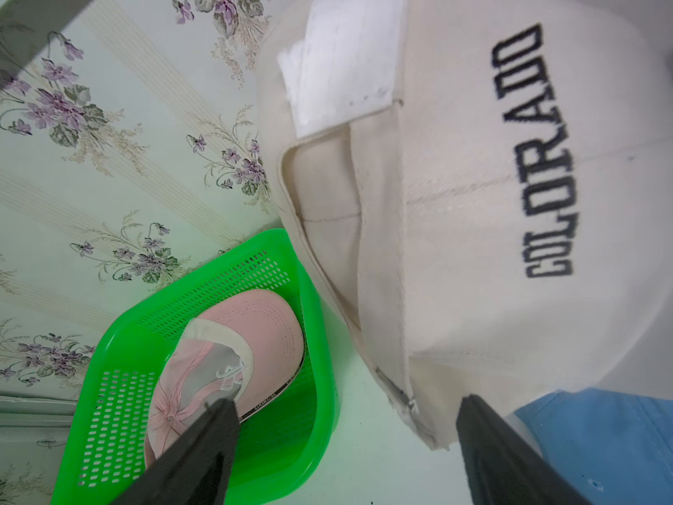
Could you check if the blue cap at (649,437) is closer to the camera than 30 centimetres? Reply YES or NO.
YES
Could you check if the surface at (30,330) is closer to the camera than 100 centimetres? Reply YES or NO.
YES
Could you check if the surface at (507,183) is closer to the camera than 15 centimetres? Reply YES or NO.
YES
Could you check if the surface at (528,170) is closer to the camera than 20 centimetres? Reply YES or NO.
YES
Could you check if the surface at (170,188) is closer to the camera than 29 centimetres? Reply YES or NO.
NO
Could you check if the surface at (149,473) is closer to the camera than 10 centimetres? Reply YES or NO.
YES
